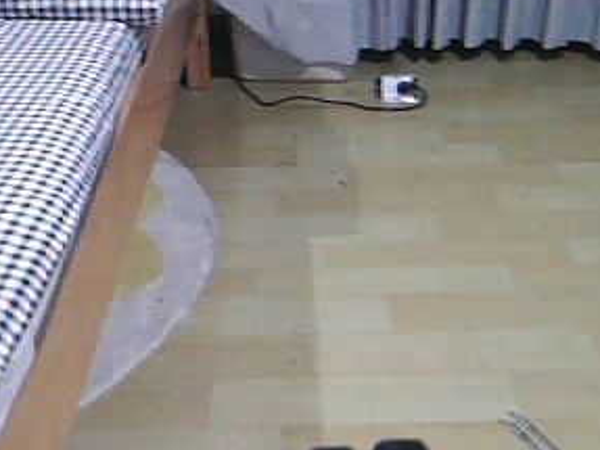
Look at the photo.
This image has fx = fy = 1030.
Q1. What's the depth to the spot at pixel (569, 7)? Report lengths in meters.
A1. 2.98 meters.

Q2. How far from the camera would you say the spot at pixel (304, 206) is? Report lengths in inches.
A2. Roughly 87 inches.

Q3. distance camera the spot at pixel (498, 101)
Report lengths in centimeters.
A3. Approximately 276 centimeters.

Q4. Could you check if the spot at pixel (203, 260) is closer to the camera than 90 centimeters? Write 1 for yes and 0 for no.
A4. 0

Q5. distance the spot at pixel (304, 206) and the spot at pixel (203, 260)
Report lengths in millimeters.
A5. 315 millimeters or so.

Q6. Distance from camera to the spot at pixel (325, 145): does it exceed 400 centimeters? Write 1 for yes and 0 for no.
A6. 0

